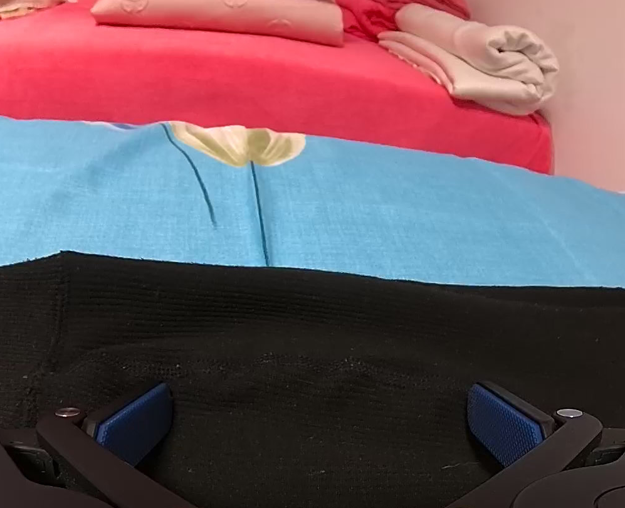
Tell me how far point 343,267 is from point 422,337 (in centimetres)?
6.4

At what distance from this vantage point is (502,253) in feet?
0.950

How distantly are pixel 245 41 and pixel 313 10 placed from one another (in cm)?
17.1

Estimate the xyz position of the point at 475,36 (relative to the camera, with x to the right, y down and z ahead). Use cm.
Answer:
(31.4, -42.5, 79.9)

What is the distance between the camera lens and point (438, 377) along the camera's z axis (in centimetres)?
17.3

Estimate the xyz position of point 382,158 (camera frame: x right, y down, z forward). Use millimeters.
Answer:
(56, -77, 369)

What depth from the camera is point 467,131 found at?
2.804 feet

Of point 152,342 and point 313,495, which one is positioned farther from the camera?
point 152,342

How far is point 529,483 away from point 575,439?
0.99 inches

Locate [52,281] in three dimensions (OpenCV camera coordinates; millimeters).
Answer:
(-107, 11, 170)

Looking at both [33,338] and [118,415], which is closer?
[118,415]

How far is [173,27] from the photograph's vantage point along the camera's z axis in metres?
0.746

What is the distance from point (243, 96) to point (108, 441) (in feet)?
2.350

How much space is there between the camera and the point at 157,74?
0.685m

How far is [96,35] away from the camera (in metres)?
0.666

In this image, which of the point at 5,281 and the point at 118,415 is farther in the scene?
the point at 5,281

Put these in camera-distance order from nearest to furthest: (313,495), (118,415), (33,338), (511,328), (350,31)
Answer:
(118,415), (313,495), (33,338), (511,328), (350,31)

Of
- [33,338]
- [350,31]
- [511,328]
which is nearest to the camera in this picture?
[33,338]

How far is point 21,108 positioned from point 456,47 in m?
0.817

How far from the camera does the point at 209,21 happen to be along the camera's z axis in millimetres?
762

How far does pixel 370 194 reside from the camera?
312mm

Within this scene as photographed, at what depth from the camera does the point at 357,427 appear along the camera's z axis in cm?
14.9

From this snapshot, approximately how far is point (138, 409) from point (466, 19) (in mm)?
1313
